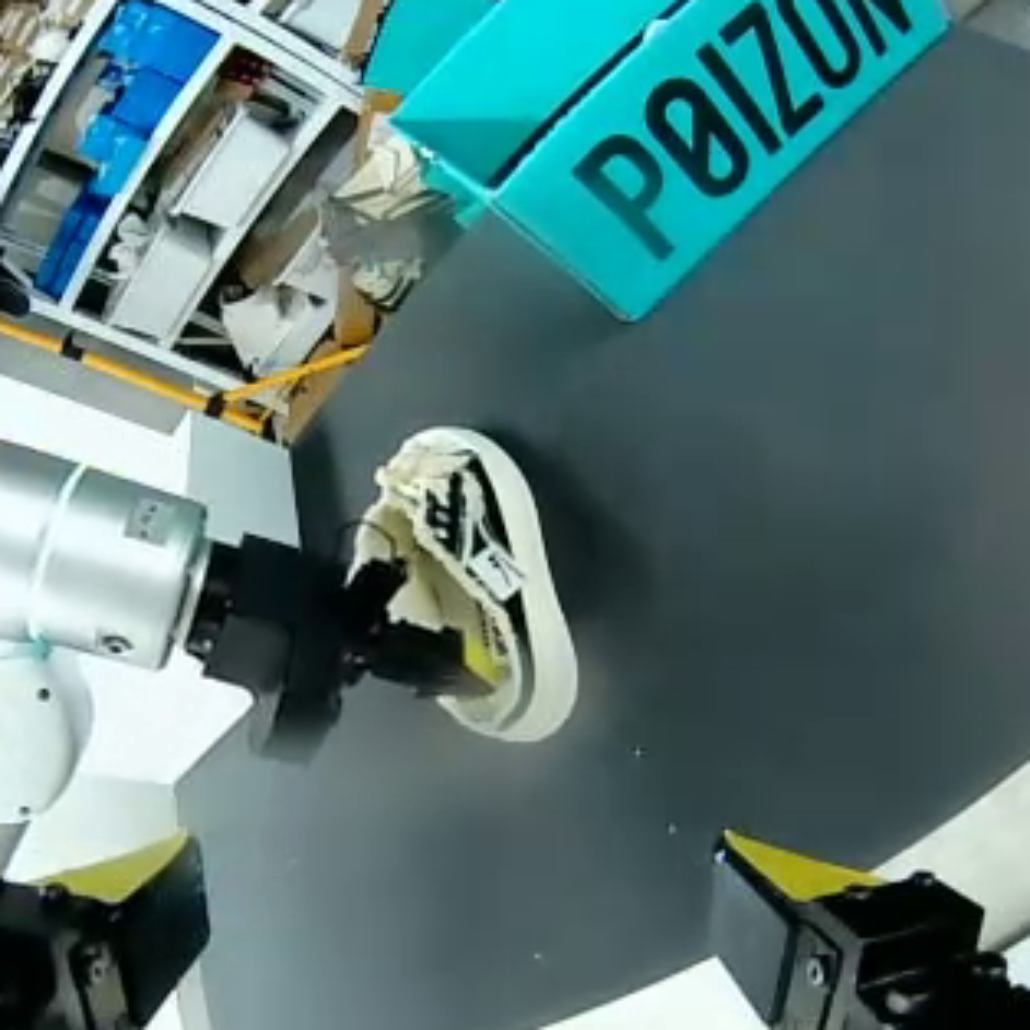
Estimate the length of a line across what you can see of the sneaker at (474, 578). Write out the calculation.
Physical size ~ 21.3 cm
Opposite edges: (398, 457), (565, 721)
Apparent size = sqrt((565 - 398)**2 + (721 - 457)**2) = 312 px
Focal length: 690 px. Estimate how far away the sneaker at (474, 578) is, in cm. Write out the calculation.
Distance from the camera = focal length * physical size / apparent size = 690 * 21.3 / 312 = 47.1 cm
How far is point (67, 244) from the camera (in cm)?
184.1
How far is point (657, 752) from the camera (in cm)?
37.7
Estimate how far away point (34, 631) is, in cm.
30.7
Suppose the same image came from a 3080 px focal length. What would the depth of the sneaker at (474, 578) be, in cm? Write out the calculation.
Distance from the camera = focal length * physical size / apparent size = 3080 * 21.3 / 312 = 210.3 cm
